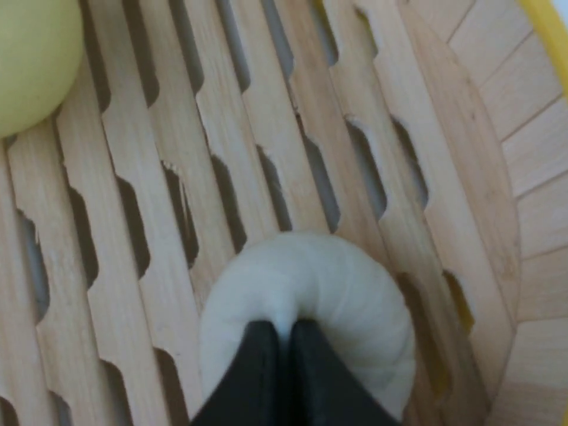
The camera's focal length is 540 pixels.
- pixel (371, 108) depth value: 17 cm
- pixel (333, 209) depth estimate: 17 cm
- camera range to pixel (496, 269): 16 cm
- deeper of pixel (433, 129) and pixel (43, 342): pixel (433, 129)
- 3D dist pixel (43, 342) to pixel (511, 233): 14 cm
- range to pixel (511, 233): 16 cm
